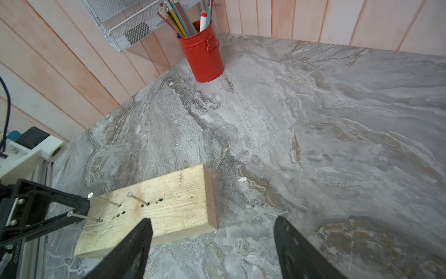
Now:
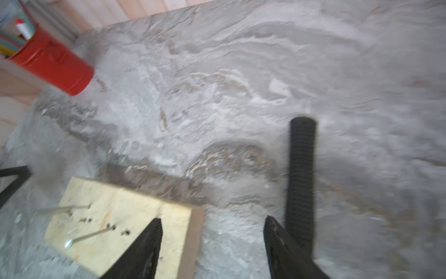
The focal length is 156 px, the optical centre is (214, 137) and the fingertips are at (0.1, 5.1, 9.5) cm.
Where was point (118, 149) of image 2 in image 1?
[235, 153]
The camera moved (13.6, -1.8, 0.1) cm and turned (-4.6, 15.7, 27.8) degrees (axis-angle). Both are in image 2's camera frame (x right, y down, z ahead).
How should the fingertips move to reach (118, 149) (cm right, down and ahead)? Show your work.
In image 1: (235, 153)
Lens distortion: small
Corrected for the turn = (235, 153) rotated by (4.6, -15.7, -27.8) degrees = (196, 139)
Shift in x = 196 - 118 = 78 px
Pixels from centre = 196 - 214 = -18 px
Depth = (focal length * move right - pixels from centre * move ahead) / shift = (156 * 13.6 - (-18) * 0.1) / 78 = (2121.6 - (-1.8)) / 78 = 2123.4 / 78 = 27.2 cm
Right of the camera: about -16.6 cm
Down from the camera: about 1.9 cm
Offset = (right, down, depth) - fingertips = (-16.6, 1.9, 27.2) - (0.1, 5.1, 9.5) = (-16.7, -3.2, 17.7) cm
Would closing now pinch that exact spot? no
